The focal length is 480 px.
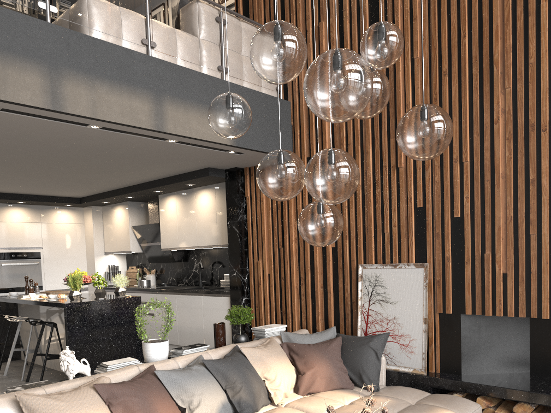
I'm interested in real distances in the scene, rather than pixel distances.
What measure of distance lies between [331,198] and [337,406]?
219 centimetres

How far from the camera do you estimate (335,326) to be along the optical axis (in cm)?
459

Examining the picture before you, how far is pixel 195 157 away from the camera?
5.25 metres

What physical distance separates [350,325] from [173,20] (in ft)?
10.8

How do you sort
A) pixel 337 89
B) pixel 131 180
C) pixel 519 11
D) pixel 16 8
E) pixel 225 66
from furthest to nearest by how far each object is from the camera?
pixel 16 8
pixel 131 180
pixel 225 66
pixel 519 11
pixel 337 89

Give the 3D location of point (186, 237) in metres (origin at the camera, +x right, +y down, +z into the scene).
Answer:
(-1.26, 0.44, 6.79)

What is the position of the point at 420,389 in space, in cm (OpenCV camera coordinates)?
(130, 162, 406)

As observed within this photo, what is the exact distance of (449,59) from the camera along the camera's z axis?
14.2 ft

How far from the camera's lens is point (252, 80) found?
5.18 meters

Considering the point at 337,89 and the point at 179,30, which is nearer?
the point at 337,89

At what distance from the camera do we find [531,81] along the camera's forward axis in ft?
12.6

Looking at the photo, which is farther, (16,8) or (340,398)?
(16,8)

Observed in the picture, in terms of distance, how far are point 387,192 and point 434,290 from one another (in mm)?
1027

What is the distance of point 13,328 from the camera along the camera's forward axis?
650 centimetres

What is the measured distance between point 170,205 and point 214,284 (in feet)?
4.34

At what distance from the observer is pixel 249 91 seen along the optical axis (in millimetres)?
5017

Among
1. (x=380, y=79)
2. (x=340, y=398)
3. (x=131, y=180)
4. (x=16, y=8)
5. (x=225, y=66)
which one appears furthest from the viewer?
(x=16, y=8)

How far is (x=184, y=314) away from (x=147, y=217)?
89.1 inches

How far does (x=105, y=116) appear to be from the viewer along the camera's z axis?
3.80 m

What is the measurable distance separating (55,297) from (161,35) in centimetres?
306

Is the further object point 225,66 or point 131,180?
point 131,180

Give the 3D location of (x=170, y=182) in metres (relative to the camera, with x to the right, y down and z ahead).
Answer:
(-1.37, -0.30, 6.33)

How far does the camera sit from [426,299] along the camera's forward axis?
166 inches
